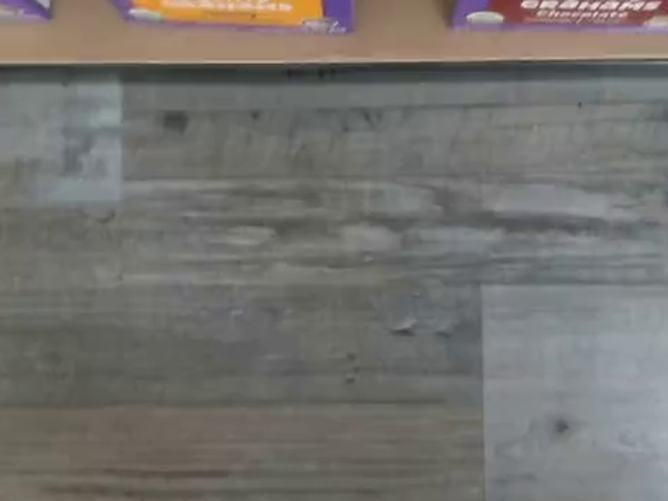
Prompt: is point [204, 408] behind point [598, 20] depth-wise
Yes or no?
Response: yes

Prompt: the camera and point [199, 309] less than 80 cm apart? Yes or no?
Response: yes

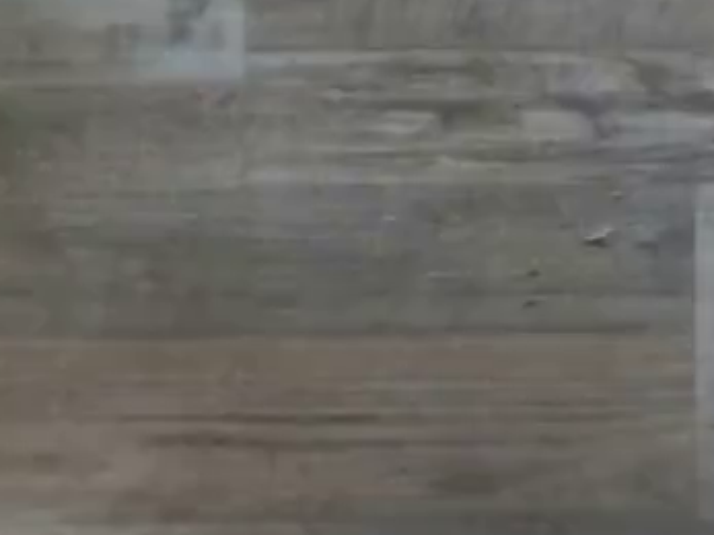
Prompt: the camera and point [447, 134] less than 200 cm apart? Yes or no?
Response: yes

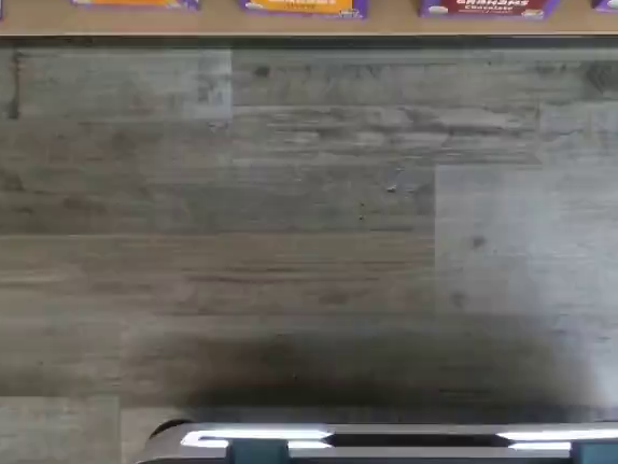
Prompt: the camera and point [69, 266] less than 200 cm apart? Yes or no?
Response: yes

